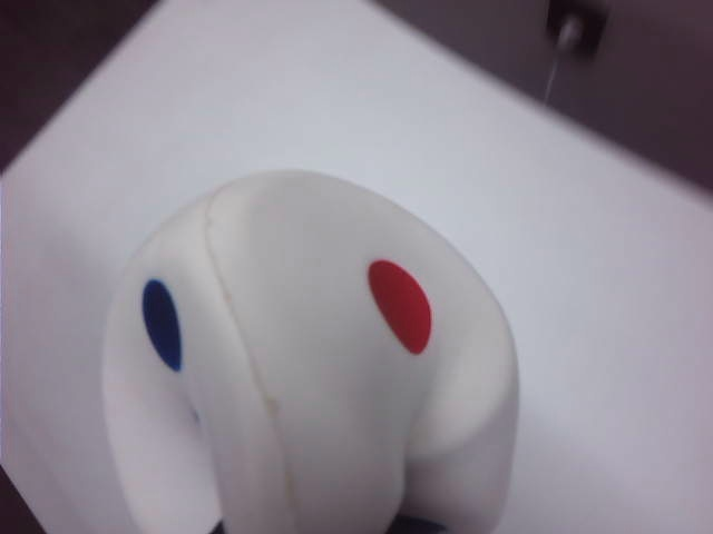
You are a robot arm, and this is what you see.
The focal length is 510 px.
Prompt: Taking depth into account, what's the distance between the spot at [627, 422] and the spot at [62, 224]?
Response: approx. 446 mm

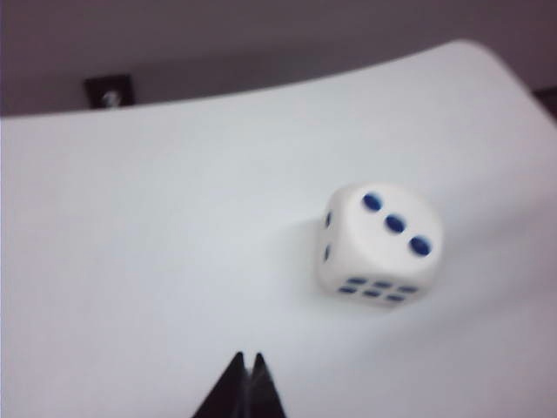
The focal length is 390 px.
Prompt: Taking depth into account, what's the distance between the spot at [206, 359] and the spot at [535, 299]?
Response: approx. 313 mm

